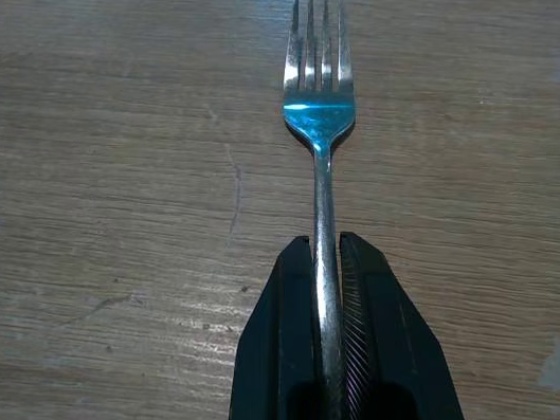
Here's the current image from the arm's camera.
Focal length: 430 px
Can you tell how far the spot at pixel column 67, row 340 is from the camera?
A) 21.2 centimetres B) 81.3 centimetres C) 41.6 centimetres D) 10.9 centimetres
=> D
Looking at this photo, is the spot at pixel column 64, row 342 or the pale wood-grain desk at column 97, row 157 farther from where the picture was taken?
A) the spot at pixel column 64, row 342 B) the pale wood-grain desk at column 97, row 157
=> B
Can you estimate how far the shiny silver metal fork at column 320, row 124 is from the pale wood-grain desk at column 97, row 157?
A) 7.2 centimetres B) 3.4 centimetres C) 15.0 centimetres
=> A
The spot at pixel column 253, row 177 further away than the spot at pixel column 173, row 346?
A) No B) Yes
=> B
What depth would a depth sensor at the camera report for the shiny silver metal fork at column 320, row 124?
A) 54.2 centimetres B) 25.6 centimetres C) 12.1 centimetres D) 5.7 centimetres
=> C
What's the distance to the spot at pixel column 47, row 291 from the camera position?
A) 5.2 centimetres B) 11.5 centimetres C) 7.7 centimetres
=> B
How far back from the lens is the spot at pixel column 0, row 230?
A) 22.7 centimetres B) 12.3 centimetres
=> B
Range to the spot at pixel column 337, row 250?
A) 2.5 centimetres B) 5.2 centimetres C) 10.8 centimetres D) 1.2 centimetres
=> C
